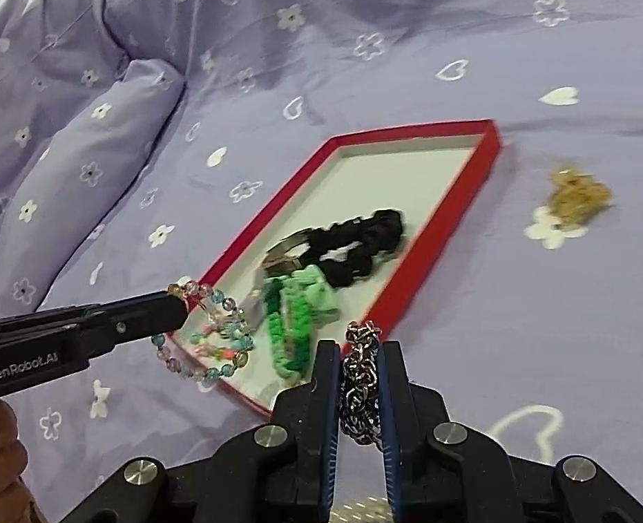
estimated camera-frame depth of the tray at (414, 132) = 396 mm.
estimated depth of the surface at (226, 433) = 269 mm.
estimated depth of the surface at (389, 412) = 89 mm.
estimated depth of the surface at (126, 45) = 839 mm.
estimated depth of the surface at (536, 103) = 336 mm.
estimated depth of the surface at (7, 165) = 709 mm.
